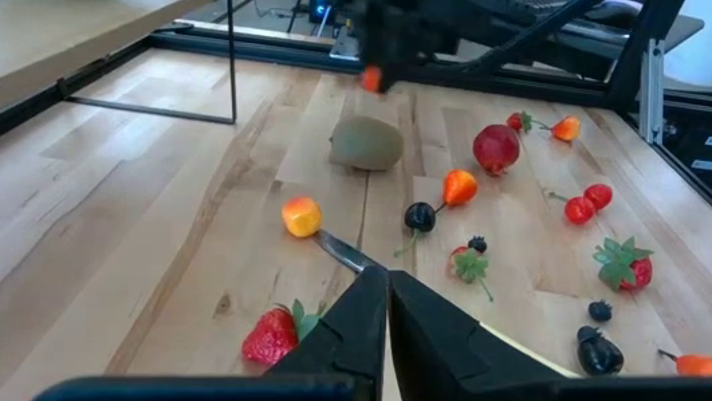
### How far off is the spot at (x=482, y=142) from the spot at (x=515, y=223) in millimetres?
A string stretched from the spot at (x=515, y=223) to the spot at (x=482, y=142) would measure 103 mm.

### How far back from the lens is the spot at (x=402, y=215) in millimetres?
Looking through the camera, the spot at (x=402, y=215) is about 383 mm away.

### Looking at this photo, is the spot at (x=392, y=188) or the spot at (x=236, y=299) farther from where the picture was taken?
Comparing the spot at (x=236, y=299) and the spot at (x=392, y=188), the more distant object is the spot at (x=392, y=188).

### Could you estimate how far the spot at (x=99, y=275) is from the camera in millimetres?
Along the camera's viewing axis, the spot at (x=99, y=275) is 284 mm out.

